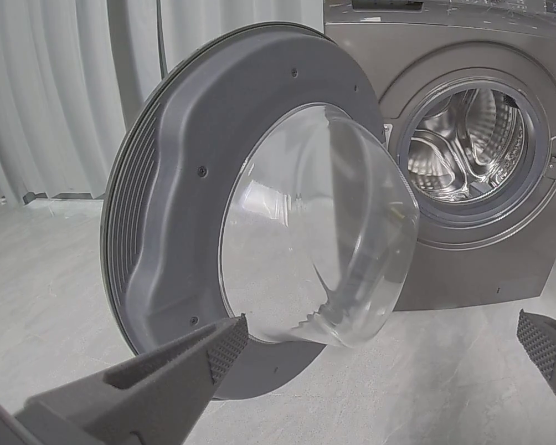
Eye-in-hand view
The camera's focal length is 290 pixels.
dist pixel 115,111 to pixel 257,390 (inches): 50.1
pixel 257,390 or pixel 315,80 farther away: pixel 257,390
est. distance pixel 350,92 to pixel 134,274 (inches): 12.0
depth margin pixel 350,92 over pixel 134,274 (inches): 4.5
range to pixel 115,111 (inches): 46.6
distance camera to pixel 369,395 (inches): 23.2
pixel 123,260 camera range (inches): 8.4
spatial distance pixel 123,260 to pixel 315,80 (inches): 9.5
